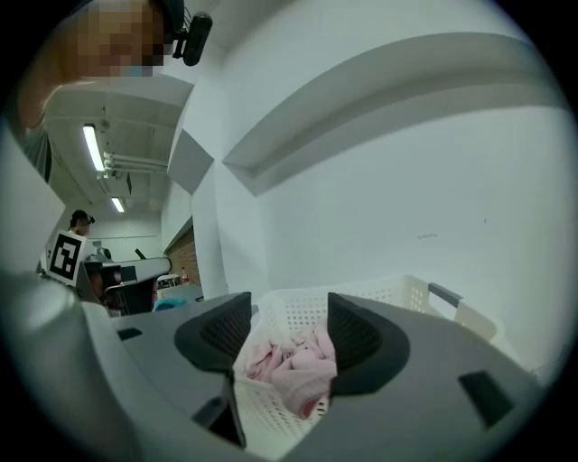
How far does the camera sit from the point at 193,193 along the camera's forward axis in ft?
2.34

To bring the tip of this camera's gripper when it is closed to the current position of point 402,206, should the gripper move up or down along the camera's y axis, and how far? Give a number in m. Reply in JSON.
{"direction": "up", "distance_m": 0.110}

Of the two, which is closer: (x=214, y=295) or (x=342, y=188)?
(x=342, y=188)

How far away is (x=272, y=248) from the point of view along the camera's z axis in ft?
1.86

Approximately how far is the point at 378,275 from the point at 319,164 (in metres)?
0.38

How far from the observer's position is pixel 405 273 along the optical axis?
0.910 feet

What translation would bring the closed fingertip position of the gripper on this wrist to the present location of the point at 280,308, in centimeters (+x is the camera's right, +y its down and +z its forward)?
(-1.3, 15.0, 21.4)

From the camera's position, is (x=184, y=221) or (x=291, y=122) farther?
(x=184, y=221)

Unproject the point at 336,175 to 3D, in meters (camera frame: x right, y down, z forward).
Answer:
(0.146, -0.163, 0.387)

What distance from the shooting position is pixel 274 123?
14.89 inches

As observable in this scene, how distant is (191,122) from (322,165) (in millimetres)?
584

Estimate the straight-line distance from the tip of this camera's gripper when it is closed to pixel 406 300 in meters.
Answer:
0.32

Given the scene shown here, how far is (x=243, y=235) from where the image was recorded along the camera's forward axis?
0.54m

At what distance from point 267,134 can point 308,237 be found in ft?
1.29

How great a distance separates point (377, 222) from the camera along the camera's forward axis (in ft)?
1.06

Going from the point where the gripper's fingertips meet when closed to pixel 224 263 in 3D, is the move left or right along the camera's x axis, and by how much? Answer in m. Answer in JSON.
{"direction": "left", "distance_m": 0.220}

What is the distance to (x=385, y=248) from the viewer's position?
311mm

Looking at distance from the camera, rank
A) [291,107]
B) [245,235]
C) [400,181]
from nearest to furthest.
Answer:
[400,181], [291,107], [245,235]

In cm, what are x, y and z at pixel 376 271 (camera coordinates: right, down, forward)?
(23.9, 11.5, 32.5)

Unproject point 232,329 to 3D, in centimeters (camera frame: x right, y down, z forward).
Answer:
(-3.4, 6.2, 6.9)

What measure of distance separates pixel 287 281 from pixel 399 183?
495 millimetres

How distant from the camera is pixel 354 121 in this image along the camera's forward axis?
0.33 m

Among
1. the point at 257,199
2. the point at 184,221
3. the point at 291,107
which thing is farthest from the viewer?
the point at 184,221

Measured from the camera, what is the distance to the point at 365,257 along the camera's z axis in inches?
13.55

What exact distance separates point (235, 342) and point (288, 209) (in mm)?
462

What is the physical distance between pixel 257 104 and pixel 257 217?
446 millimetres

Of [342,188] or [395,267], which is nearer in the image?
[395,267]
